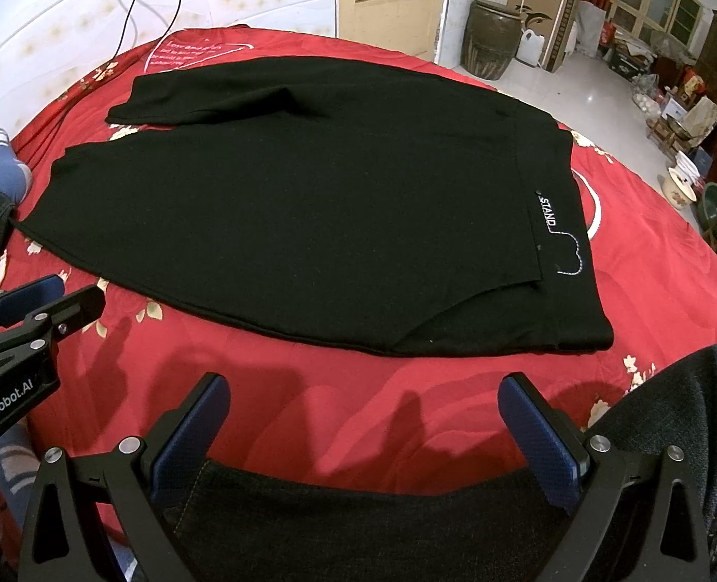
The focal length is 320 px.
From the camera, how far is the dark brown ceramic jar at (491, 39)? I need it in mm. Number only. 1263
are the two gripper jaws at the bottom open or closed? open
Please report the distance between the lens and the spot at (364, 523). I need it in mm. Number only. 120
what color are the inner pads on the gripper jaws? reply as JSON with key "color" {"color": "blue"}
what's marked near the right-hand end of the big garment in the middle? It has the word "STAND" in white letters with a white curved line next to it.
